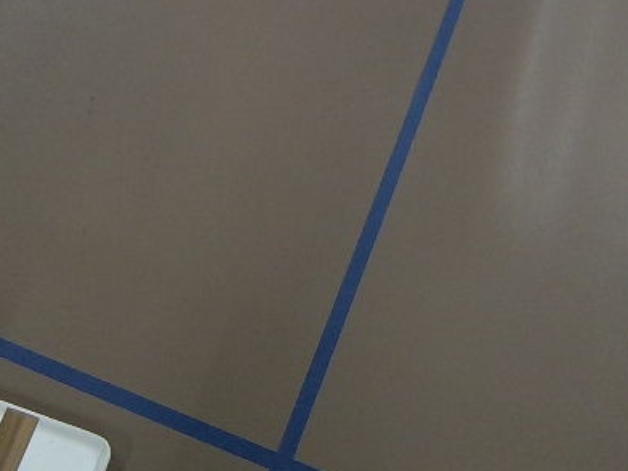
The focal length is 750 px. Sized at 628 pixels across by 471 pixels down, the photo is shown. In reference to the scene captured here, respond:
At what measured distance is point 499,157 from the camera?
49.4 cm

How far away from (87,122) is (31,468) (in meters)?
0.213

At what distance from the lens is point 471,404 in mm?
444

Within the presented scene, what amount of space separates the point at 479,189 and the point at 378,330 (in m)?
0.116

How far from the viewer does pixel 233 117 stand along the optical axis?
1.597 ft

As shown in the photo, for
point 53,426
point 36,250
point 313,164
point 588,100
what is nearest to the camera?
point 53,426

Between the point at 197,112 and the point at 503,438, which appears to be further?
the point at 197,112

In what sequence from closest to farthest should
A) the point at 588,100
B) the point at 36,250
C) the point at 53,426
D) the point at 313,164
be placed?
the point at 53,426
the point at 36,250
the point at 313,164
the point at 588,100

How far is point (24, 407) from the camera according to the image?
0.422 meters

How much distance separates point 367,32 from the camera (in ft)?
1.687

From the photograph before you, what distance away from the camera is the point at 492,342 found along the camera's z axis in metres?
0.457

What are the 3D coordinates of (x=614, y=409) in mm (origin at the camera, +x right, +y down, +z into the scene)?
(179, 103, 450)

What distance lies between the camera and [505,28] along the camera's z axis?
0.525 meters

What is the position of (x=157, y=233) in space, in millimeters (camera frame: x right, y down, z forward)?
(-97, -2, 459)

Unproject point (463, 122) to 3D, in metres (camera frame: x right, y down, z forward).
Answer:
(0.100, -0.075, 0.500)

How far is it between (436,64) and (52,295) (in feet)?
0.962

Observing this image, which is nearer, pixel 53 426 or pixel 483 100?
pixel 53 426

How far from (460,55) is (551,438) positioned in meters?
0.256

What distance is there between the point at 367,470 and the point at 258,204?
0.172 metres

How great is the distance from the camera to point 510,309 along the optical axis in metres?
0.463

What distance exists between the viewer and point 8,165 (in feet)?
1.523

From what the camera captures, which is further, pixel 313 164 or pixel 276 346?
pixel 313 164

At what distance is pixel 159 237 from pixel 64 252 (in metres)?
0.058
